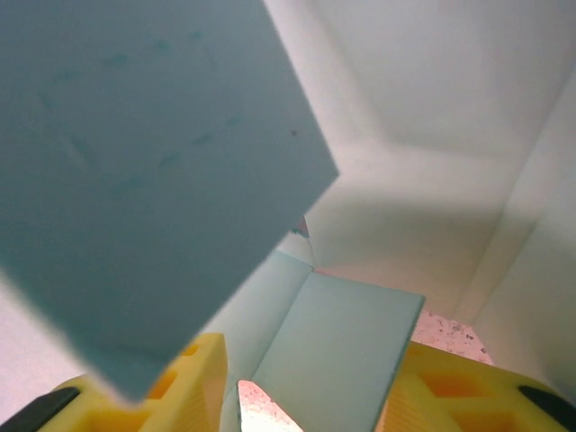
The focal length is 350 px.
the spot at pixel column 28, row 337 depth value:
10.9 in
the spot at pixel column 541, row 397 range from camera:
2.4 in
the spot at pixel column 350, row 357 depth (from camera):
3.1 in
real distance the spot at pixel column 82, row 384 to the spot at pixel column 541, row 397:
3.2 in
